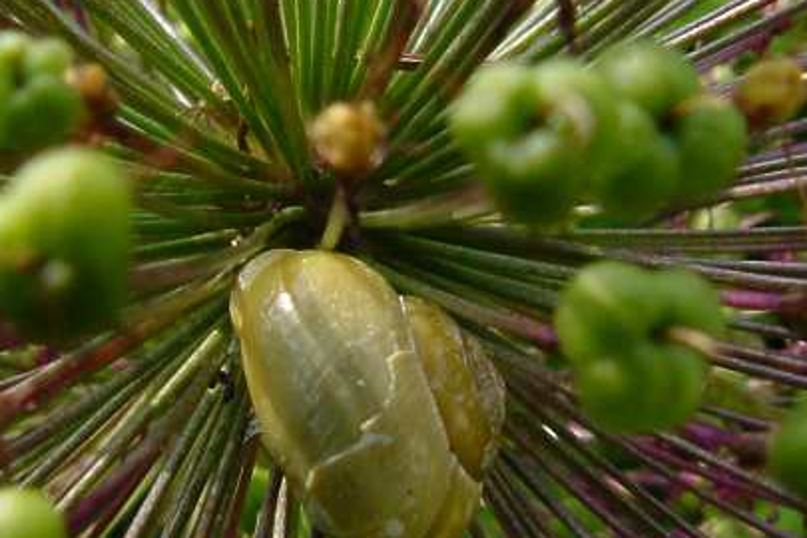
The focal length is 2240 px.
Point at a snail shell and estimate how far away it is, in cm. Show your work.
Position in the image: (365, 401)
Edges: (269, 254), (457, 537)
Span in the image = sqrt((457 - 269)^2 + (537 - 254)^2) = 340 px
True span: about 2.0 cm
Depth = focal length * true span / span in the image = 2240 * 2.0 / 340 = 13.2 cm
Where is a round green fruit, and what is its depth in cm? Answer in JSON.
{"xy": [54, 244], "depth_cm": 10.6}
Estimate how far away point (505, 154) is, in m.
0.110
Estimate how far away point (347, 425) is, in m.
0.130
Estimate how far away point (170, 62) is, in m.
0.153
